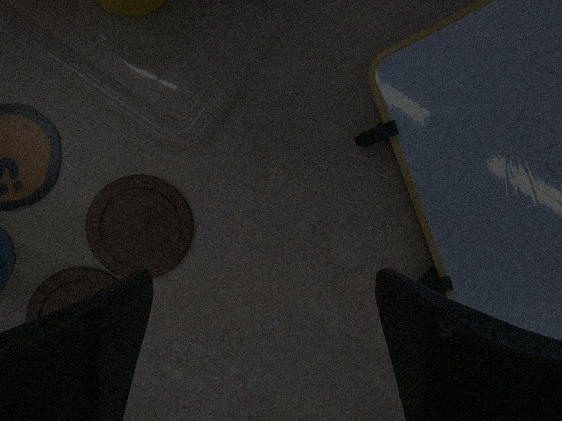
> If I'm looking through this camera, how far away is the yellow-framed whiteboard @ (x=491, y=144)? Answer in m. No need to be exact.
0.30
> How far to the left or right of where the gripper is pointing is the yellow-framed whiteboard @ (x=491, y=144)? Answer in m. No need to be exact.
0.18 to the right
